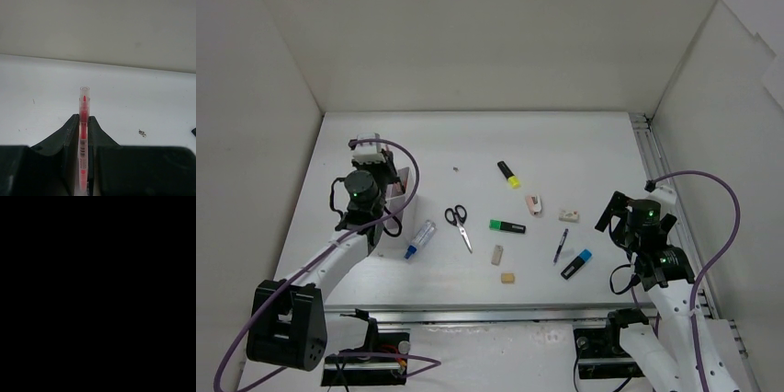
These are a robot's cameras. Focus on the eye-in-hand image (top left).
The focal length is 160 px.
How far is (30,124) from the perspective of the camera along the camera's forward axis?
0.382 meters

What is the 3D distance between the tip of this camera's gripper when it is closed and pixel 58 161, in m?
0.088

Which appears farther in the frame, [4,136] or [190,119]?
[190,119]

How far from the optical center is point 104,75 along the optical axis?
0.527m

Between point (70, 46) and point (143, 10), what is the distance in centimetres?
23.8

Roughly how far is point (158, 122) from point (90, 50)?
308 mm

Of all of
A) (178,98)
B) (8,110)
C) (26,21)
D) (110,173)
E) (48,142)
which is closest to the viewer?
(110,173)

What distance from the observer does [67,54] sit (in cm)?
54.5

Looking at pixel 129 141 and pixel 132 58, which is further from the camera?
pixel 132 58

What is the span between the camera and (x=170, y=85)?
537 millimetres

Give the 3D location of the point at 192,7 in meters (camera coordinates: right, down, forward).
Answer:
(0.245, -0.236, 0.429)

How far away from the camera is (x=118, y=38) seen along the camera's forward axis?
498mm

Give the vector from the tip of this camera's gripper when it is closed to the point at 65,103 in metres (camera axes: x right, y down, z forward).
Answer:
(-0.077, -0.005, 0.288)

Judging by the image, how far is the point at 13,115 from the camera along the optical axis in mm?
392

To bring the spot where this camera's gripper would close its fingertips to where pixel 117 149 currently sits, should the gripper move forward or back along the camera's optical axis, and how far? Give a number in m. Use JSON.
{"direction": "back", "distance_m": 0.115}

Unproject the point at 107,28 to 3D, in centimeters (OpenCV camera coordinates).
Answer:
(2.8, -20.4, 47.5)

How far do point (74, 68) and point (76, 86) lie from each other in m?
0.084

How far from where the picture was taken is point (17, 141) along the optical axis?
1.145 ft

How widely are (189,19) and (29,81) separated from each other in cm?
48.8

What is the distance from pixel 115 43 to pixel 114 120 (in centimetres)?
24.9

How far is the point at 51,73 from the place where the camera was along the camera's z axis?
0.506 m

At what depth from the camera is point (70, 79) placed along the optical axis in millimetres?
498

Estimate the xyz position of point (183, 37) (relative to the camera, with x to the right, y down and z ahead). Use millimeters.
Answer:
(258, -182, 496)

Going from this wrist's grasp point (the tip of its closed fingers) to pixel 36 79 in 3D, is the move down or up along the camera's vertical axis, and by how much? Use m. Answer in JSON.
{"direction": "up", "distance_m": 0.075}

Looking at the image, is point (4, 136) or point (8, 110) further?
point (8, 110)

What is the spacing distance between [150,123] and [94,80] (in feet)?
0.690

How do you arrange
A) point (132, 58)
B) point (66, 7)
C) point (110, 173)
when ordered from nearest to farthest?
point (110, 173) → point (66, 7) → point (132, 58)
